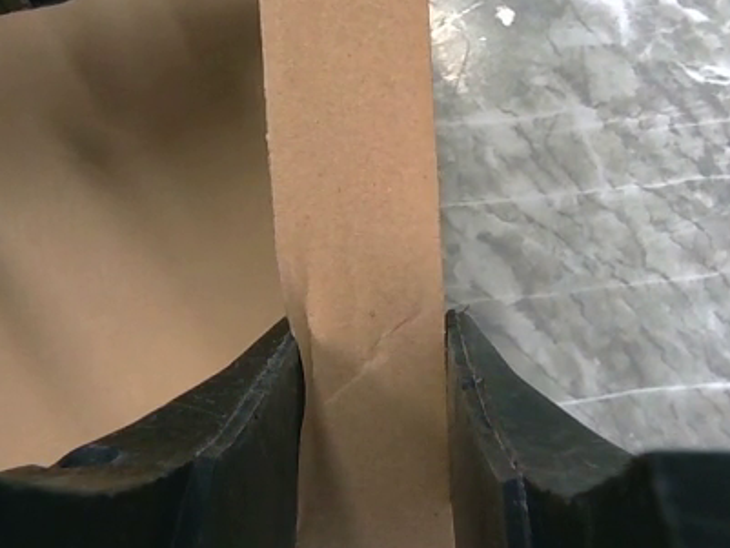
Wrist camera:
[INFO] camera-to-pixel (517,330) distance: 0.256 m
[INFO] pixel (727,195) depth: 0.243 m
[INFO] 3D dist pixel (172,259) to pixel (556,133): 0.145 m
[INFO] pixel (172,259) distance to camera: 0.265 m
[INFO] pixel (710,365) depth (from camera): 0.251 m
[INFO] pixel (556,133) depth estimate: 0.247 m
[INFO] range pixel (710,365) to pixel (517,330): 0.070 m
